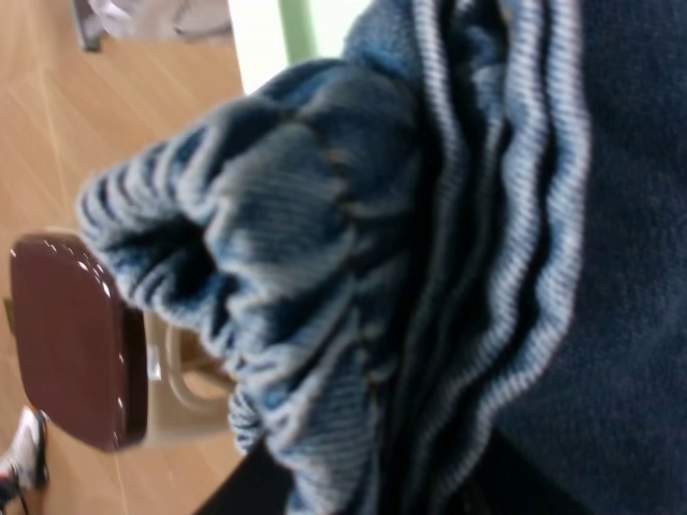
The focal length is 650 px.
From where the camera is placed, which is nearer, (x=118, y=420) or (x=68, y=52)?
(x=118, y=420)

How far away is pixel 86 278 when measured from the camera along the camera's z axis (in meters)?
0.970

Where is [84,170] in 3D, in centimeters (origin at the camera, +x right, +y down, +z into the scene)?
(-69.8, -23.8, 178.5)

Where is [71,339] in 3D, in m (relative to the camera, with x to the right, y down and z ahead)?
(-0.423, 0.128, 1.029)

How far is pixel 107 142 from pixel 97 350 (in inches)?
34.15

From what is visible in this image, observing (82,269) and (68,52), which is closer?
(82,269)

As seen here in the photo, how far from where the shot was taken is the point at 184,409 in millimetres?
1151

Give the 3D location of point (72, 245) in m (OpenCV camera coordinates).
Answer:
(-0.407, -0.019, 0.996)

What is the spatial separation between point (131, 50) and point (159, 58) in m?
0.105

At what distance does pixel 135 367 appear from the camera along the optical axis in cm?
99.7

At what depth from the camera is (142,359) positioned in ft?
3.288

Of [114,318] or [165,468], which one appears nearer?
[114,318]

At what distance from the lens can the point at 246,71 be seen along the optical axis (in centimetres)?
27.0

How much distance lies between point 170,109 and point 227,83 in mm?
203

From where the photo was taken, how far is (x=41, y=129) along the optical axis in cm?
188.5

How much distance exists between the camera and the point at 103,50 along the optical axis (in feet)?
5.381

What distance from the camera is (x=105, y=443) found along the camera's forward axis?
1.018 metres

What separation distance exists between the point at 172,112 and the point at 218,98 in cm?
16.0

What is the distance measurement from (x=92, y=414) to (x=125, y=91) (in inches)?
34.93

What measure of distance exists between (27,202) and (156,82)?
74.1 centimetres

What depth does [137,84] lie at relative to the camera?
1584mm
